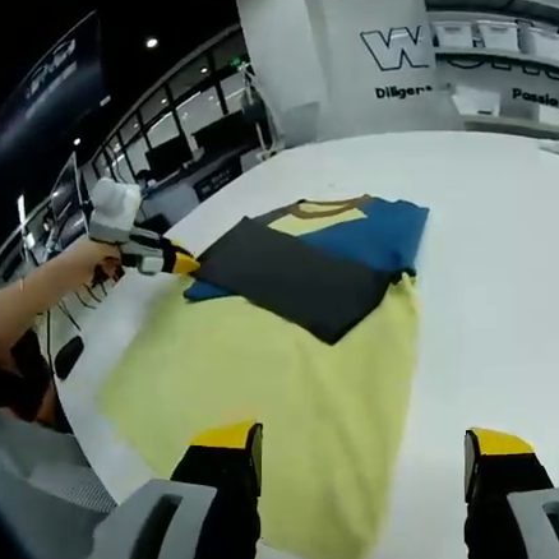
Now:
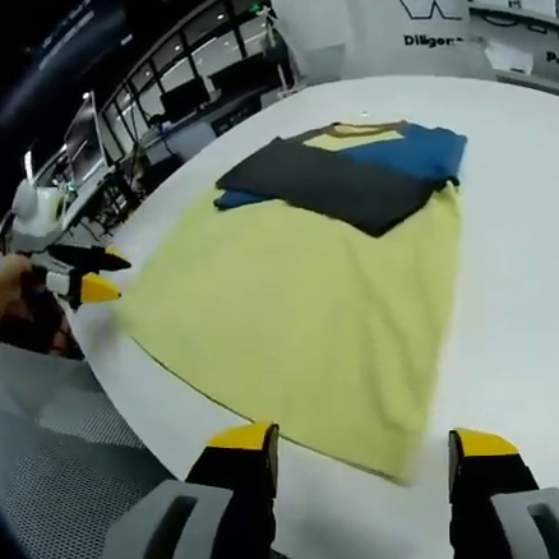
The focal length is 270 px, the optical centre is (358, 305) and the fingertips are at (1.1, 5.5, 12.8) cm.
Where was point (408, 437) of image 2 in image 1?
[363, 541]
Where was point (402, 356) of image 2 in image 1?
[355, 471]
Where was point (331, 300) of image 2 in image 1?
[286, 415]
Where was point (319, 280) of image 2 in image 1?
[276, 392]
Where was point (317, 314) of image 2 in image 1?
[274, 428]
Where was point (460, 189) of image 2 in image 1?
[416, 279]
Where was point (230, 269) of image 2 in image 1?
[196, 373]
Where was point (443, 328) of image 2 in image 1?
[394, 442]
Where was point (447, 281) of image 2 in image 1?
[399, 392]
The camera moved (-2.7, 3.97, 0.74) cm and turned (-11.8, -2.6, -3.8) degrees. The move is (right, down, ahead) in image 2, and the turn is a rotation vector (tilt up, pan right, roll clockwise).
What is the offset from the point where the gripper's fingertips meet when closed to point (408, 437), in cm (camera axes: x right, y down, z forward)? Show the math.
Match in image 1: (363, 541)
Lens distortion: too large to triangulate
Depth by eye ≈ 12.4 cm
Right of the camera ≈ 2.6 cm
Down from the camera ≈ 6.7 cm
From the fingertips = (right, down, depth) - fingertips = (2.6, 6.7, 12.4) - (1.1, 5.5, 12.8) = (1.5, 1.2, -0.4) cm
Between the fingers? maybe
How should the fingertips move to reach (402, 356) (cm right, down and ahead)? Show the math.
Match in image 1: (355, 471)
Lens distortion: too large to triangulate
Depth by eye ≈ 15.0 cm
Right of the camera = (x - centre x) * depth / focal length = (402 - 358) * 15.0 / 270 = 2.4 cm
Down from the camera = (y - centre y) * depth / focal length = (356 - 305) * 15.0 / 270 = 2.8 cm
From the fingertips = (right, down, depth) - fingertips = (2.4, 2.8, 15.0) - (1.1, 5.5, 12.8) = (1.3, -2.7, 2.2) cm
Between the fingers? no
